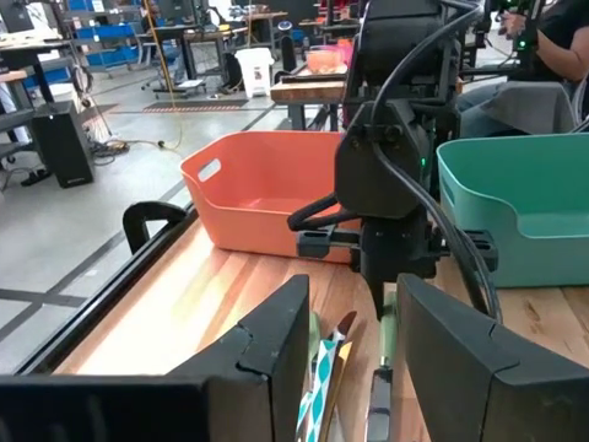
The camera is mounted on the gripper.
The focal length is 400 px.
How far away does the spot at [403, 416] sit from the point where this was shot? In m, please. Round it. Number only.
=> 0.31
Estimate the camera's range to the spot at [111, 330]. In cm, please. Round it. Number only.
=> 44
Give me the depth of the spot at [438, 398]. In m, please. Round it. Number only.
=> 0.08
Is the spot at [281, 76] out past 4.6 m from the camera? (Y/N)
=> N.
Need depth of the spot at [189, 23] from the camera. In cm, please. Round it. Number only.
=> 505
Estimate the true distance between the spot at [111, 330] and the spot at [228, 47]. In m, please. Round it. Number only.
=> 5.82
